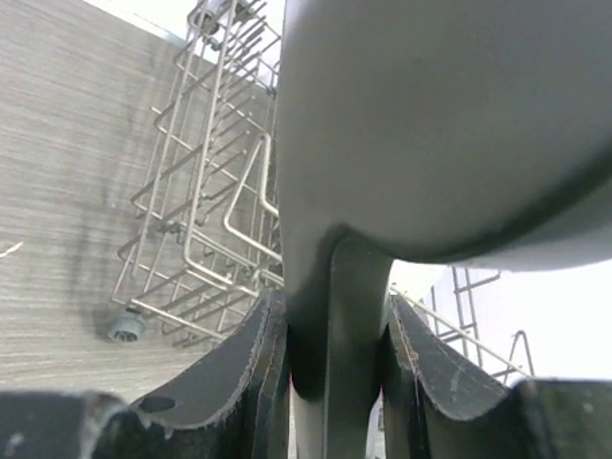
Are the camera and pixel <570, 447> separated by more than 0.6 in? Write 1 for yes and 0 for no. Answer: 1
Order pixel <223, 203> and pixel <41, 220> by distance to the camera: which is closest? Answer: Pixel <41, 220>
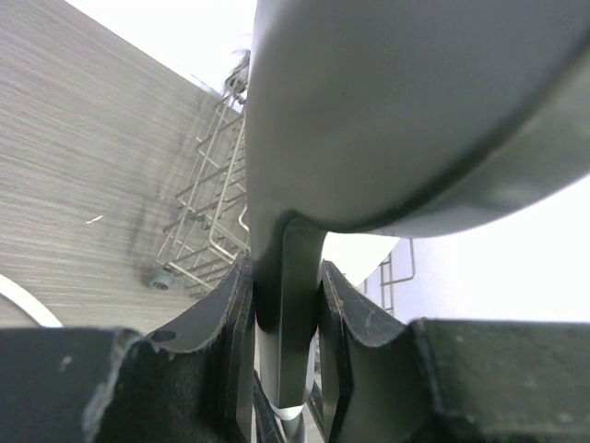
Are the camera and pixel <392, 250> separated by more than 73 in? Write 1 for yes and 0 for no. Answer: 0
Order pixel <7, 174> and pixel <206, 111> by distance to the camera: which is closest? Answer: Pixel <7, 174>
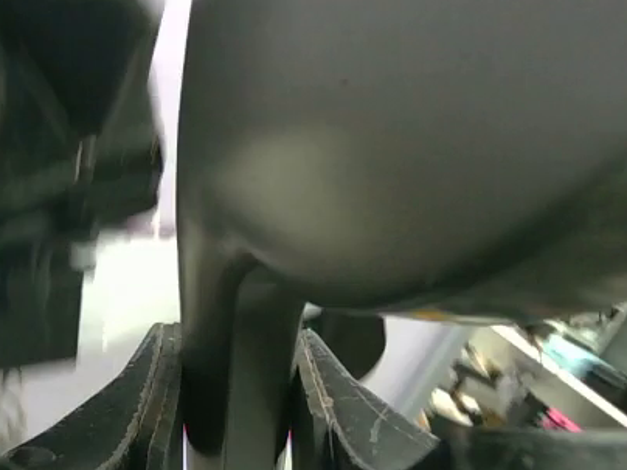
Are the camera and pixel <469, 245> separated by more than 6 in? Write 1 for yes and 0 for no. Answer: 0
Order pixel <332, 82> and pixel <273, 416> by distance to the camera: which is closest? Answer: Pixel <332, 82>
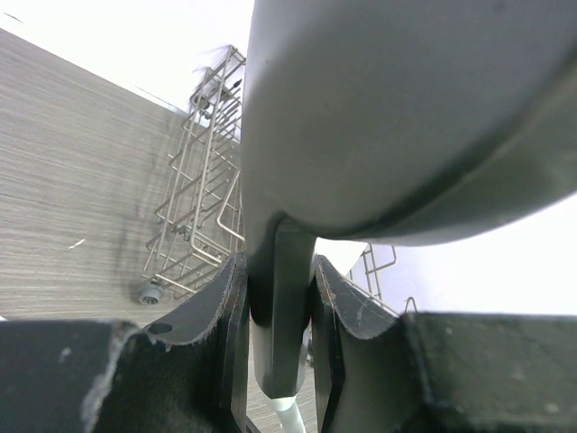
Are the camera and pixel <480, 207> separated by more than 2 in? Write 1 for yes and 0 for no. Answer: 1
Order pixel <308, 419> and pixel <506, 299> by distance to the camera: which is closest? Answer: Pixel <308, 419>
